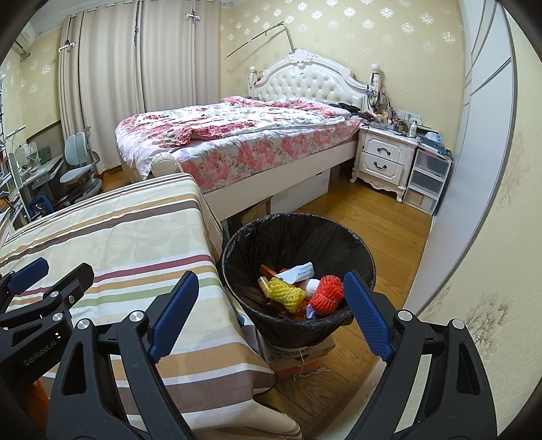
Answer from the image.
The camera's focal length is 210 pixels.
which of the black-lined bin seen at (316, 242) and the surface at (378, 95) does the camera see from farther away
The surface at (378, 95) is deeper.

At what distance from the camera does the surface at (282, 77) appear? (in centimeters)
Its depth is about 221.5 centimeters.

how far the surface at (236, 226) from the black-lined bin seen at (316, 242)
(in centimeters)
Roughly 74.5 centimeters.

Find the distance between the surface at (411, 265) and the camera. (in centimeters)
I'd say 101.1 centimeters.

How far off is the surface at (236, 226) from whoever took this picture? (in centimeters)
114.3 centimeters from the camera.

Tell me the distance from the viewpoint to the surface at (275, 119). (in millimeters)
1105 millimeters from the camera.

